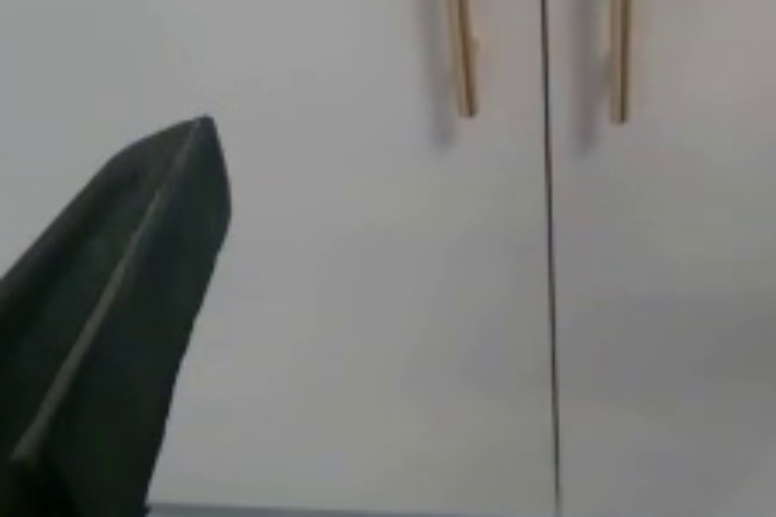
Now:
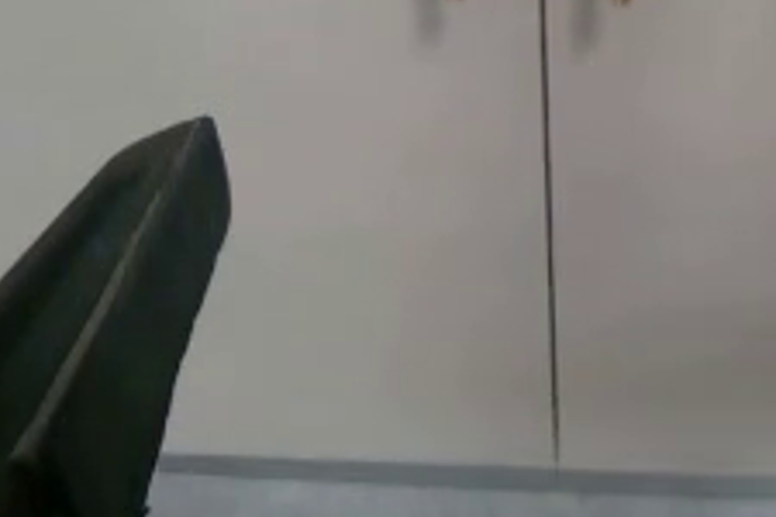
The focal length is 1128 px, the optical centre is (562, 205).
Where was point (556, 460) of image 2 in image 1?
[558, 511]
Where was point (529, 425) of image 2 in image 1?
[530, 475]
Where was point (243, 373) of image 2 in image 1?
[262, 433]
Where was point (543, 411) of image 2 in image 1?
[544, 465]
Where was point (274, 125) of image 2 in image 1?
[296, 218]
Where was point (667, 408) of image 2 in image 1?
[662, 465]
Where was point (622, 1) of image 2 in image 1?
[619, 121]
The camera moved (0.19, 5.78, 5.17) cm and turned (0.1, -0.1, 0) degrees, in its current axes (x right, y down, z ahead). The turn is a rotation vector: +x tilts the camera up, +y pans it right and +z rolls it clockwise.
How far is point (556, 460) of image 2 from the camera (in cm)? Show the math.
In image 1: (558, 511)
Lens distortion: small
Corrected for the turn = (558, 511) rotated by (-0.1, 0.1, 0) degrees = (560, 513)
Shift in y = 513 - 460 = 53 px
Pixels from centre = 513 - 205 = 308 px
Depth = (focal length * move down - pixels from centre * move ahead) / shift = (1128 * 5.78 - 308 * 5.17) / 53 = (6519.84 - 1592.36) / 53 = 4927.48 / 53 = 93.0 cm
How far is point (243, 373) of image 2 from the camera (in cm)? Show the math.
In image 1: (262, 433)
Lens distortion: small
Corrected for the turn = (262, 433) rotated by (-0.1, 0.1, 0) degrees = (264, 435)
Shift in y = 435 - 373 = 62 px
Pixels from centre = 435 - 205 = 230 px
Depth = (focal length * move down - pixels from centre * move ahead) / shift = (1128 * 5.78 - 230 * 5.17) / 62 = (6519.84 - 1189.1) / 62 = 5330.74 / 62 = 86.0 cm
